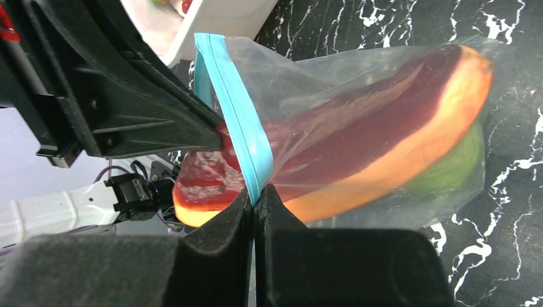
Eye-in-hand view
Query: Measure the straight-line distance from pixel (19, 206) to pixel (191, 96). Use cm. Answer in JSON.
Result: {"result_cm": 38.4}
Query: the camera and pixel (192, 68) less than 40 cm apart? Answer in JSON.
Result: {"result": false}
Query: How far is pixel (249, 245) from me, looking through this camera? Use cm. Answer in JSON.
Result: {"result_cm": 11.8}
